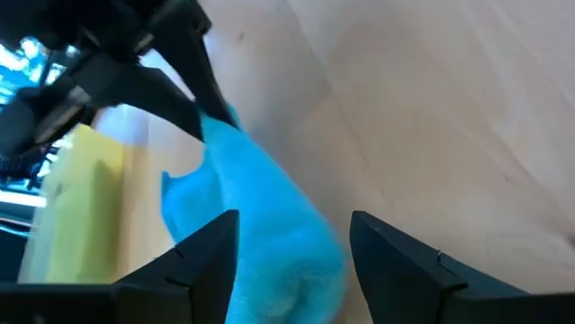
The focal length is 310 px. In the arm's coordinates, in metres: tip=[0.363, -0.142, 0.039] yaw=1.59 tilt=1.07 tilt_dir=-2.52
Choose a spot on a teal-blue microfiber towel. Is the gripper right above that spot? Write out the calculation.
Teal-blue microfiber towel: pixel (291, 279)
Spot straight below the gripper: (365, 247)
Offset right in the image ≈ -0.019 m
Offset up in the image ≈ -0.015 m
Image right, in the arm's axes = (cos(yaw), sin(yaw)) = (cos(1.59), sin(1.59)) = (-0.019, 1.000)
Image up, in the arm's axes = (-sin(yaw), cos(yaw)) = (-1.000, -0.019)
Move = offset right · image right + offset up · image up = -0.019 · (-0.019, 1.000) + (-0.015) · (-1.000, -0.019) = (0.015, -0.019) m
Target = tip + move = (0.363, -0.142) + (0.015, -0.019) = (0.378, -0.161) m
Distance to move = √(0.015² + (-0.019)²) = 0.024 m
Lined up (within 0.02 m)? 0.024 ≥ 0.02, so no
